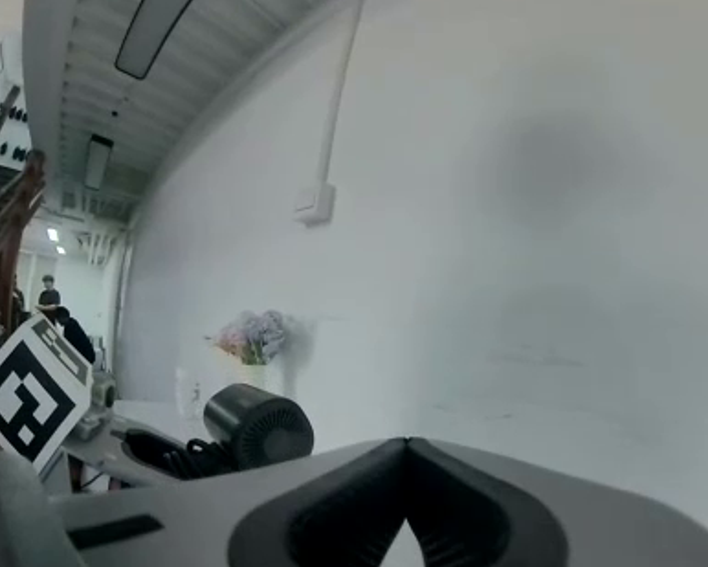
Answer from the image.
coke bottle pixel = not visible
dryer pixel = (x=263, y=430)
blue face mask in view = nope
